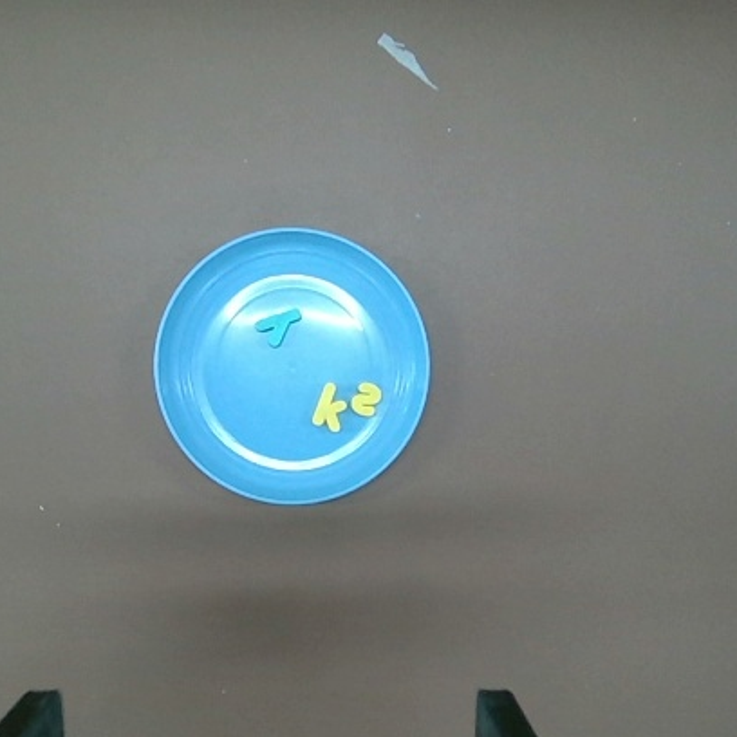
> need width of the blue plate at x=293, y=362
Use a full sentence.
Side to side, the width of the blue plate at x=293, y=362 is about 0.197 m.
